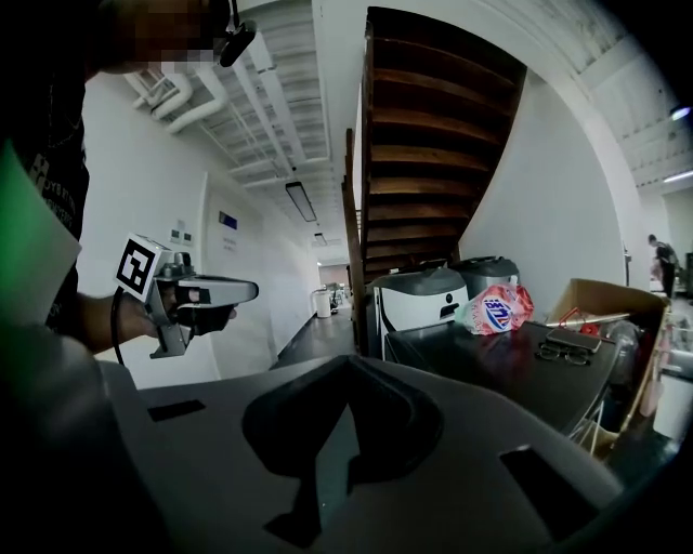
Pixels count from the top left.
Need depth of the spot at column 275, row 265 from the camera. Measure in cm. 255.8 cm.
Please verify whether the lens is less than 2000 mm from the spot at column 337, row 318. No.
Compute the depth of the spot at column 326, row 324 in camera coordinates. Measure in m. 4.064 m.
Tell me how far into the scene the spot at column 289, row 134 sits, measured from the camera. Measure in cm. 107.1 cm.
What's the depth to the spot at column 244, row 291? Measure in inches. 7.7 in.
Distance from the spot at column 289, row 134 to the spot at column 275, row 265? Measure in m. 1.928 m.
